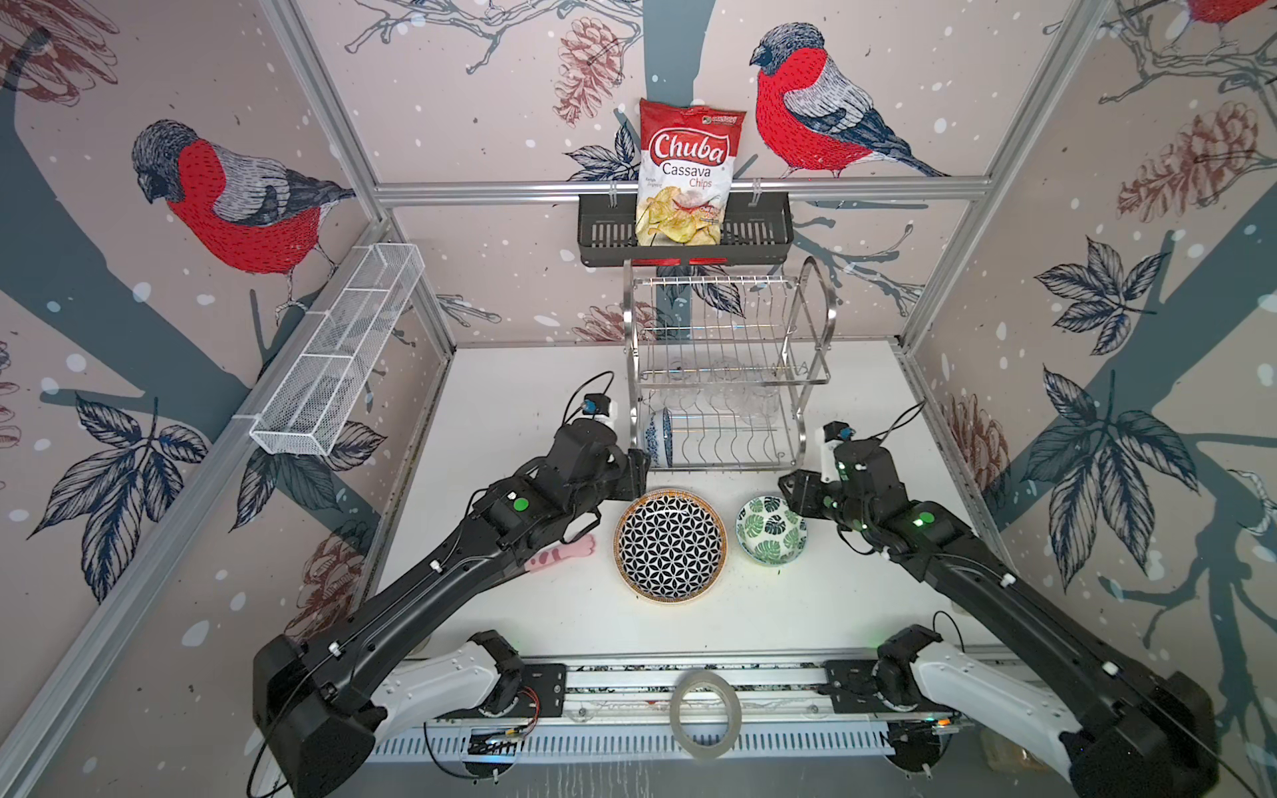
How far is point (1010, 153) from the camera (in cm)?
88.5
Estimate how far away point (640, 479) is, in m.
0.669
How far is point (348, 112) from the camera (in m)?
0.849
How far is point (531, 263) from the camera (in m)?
1.098
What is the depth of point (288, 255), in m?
0.763
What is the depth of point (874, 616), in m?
0.823
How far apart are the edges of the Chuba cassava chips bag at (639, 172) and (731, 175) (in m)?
0.165
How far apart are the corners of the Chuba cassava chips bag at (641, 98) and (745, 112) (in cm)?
18.3
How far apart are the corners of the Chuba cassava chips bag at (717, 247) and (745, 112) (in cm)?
23.2
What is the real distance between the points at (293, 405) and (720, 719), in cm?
79.1
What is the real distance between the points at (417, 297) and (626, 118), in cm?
63.3
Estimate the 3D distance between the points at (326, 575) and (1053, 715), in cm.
101.7
